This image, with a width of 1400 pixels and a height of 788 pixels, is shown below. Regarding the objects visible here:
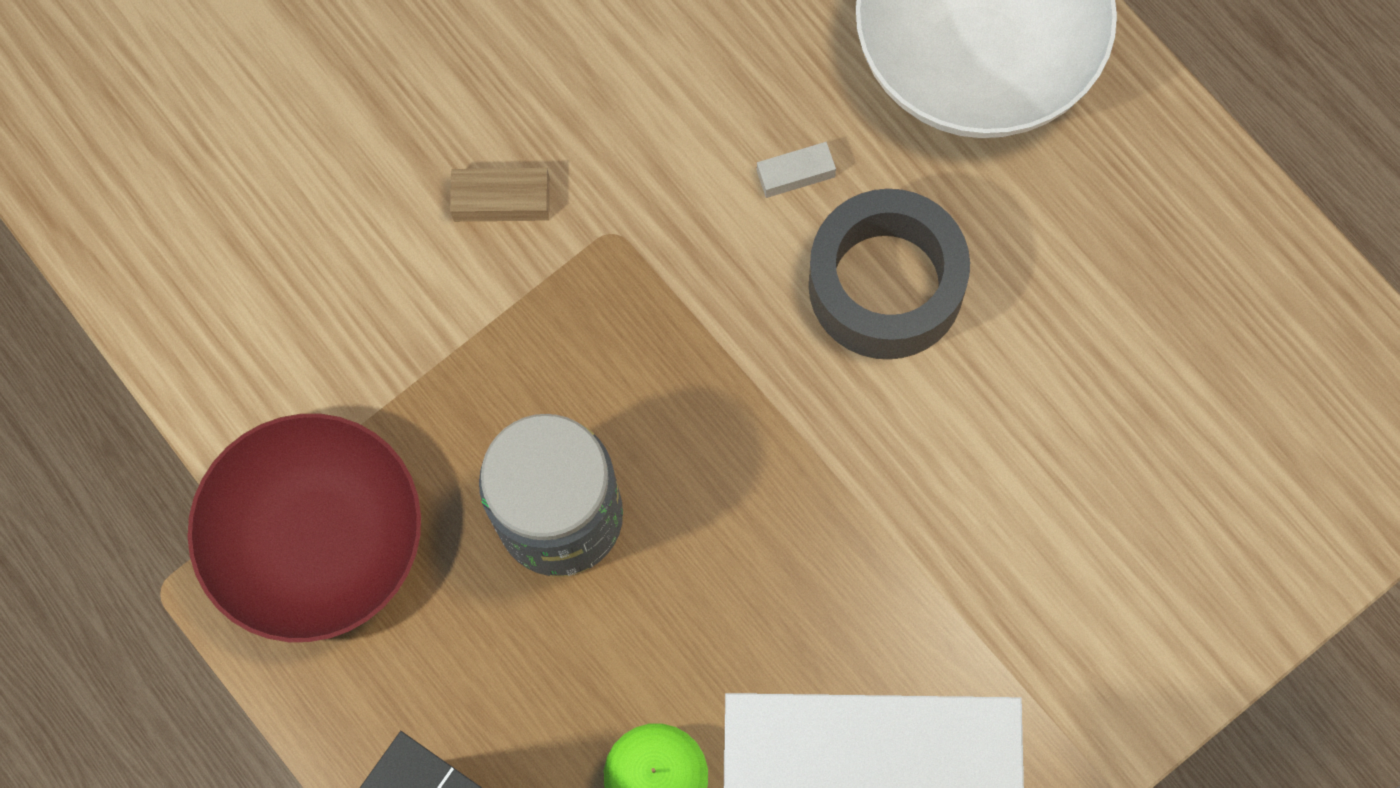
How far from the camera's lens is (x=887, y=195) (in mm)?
1502

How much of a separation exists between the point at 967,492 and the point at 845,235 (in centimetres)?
20.0

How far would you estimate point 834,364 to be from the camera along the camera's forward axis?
151.9 cm

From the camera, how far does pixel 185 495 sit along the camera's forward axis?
2.454 metres

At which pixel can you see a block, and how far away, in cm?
[796,169], 154.3 cm

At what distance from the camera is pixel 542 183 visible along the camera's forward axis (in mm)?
1541

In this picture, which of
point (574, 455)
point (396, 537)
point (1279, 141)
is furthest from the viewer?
point (1279, 141)

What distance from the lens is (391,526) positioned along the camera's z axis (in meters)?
1.482

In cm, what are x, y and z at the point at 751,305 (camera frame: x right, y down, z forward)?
(3.7, -6.4, 153.3)

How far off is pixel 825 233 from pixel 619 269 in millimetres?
156

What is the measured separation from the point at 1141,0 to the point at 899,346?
125.8 cm

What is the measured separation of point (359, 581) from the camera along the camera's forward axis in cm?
147.8

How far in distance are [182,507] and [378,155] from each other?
0.997 metres

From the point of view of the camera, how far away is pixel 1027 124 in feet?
4.891

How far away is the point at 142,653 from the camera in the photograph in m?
2.404

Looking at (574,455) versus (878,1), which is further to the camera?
(878,1)

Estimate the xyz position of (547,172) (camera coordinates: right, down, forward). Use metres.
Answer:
(-0.111, -0.161, 1.547)

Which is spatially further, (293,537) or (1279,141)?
(1279,141)
